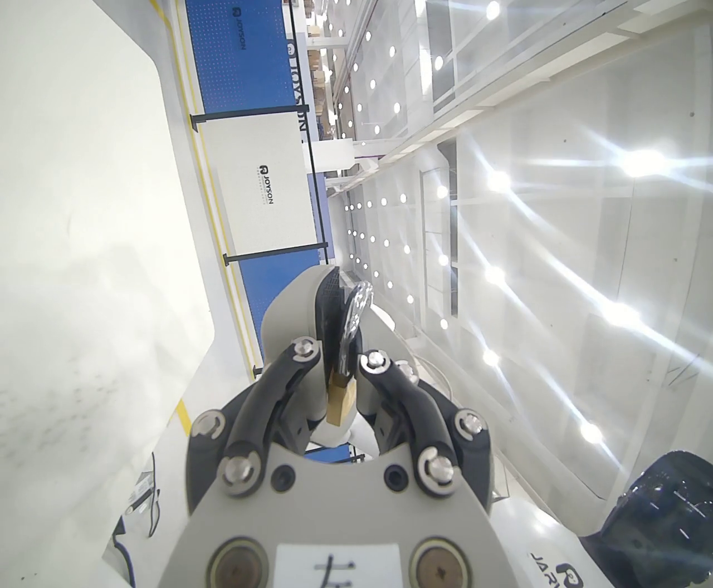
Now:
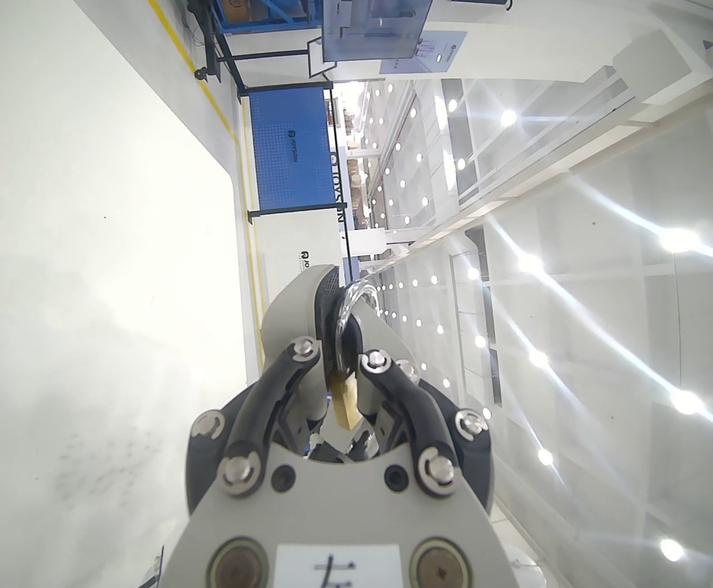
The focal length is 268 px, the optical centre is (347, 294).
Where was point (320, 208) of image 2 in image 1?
[278, 112]
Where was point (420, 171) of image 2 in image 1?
[393, 69]
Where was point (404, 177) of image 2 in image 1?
[374, 76]
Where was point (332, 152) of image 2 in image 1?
[289, 40]
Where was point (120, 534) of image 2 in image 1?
[86, 477]
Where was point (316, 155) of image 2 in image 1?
[270, 44]
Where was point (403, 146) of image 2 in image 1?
[374, 36]
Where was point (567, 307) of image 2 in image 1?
[527, 227]
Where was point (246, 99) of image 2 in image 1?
out of view
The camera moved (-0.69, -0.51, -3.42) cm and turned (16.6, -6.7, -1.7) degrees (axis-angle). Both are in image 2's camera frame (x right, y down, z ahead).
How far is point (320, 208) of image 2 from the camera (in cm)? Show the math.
Same point in image 1: (278, 112)
Lens distortion: small
Corrected for the turn = (278, 112) rotated by (-16.6, 6.7, 1.7) degrees = (321, 210)
Parallax in y = 210 − 208 = 2 px, too small to triangulate
Estimated depth ≈ 310.8 cm
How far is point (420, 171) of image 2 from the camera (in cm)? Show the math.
Same point in image 1: (393, 69)
Lens distortion: too large to triangulate
Estimated depth ≈ 946.5 cm
